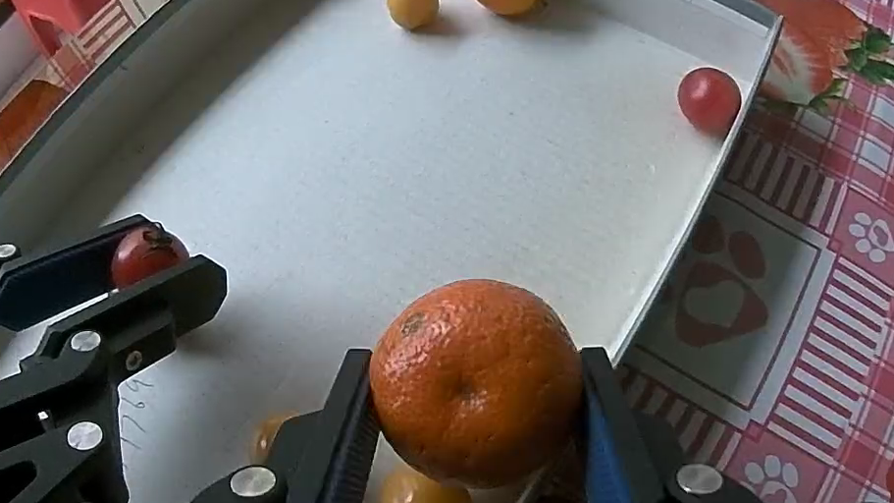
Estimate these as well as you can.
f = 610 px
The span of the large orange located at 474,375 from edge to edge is 3.7 centimeters.
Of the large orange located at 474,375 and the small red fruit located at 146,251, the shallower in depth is the large orange.
